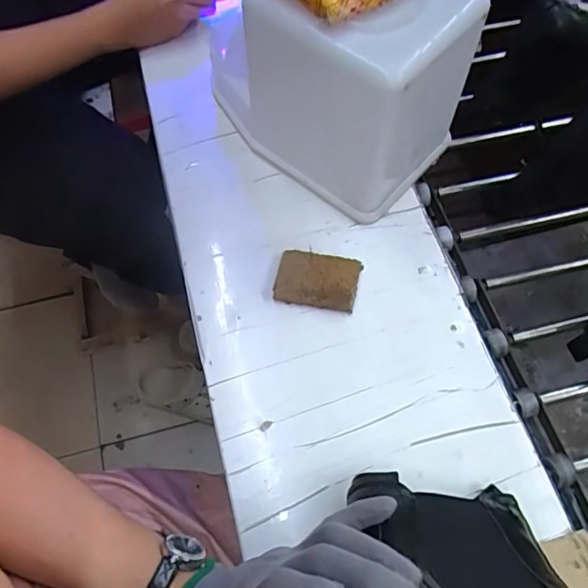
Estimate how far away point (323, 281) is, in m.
0.445
